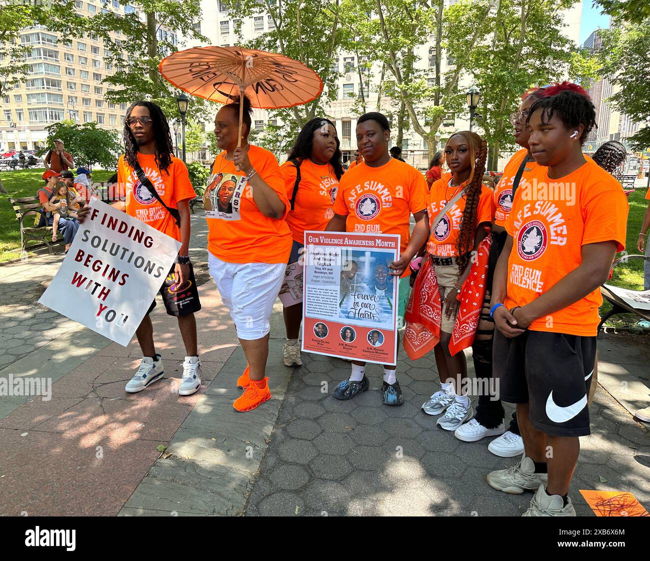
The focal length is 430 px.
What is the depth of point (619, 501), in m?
2.201
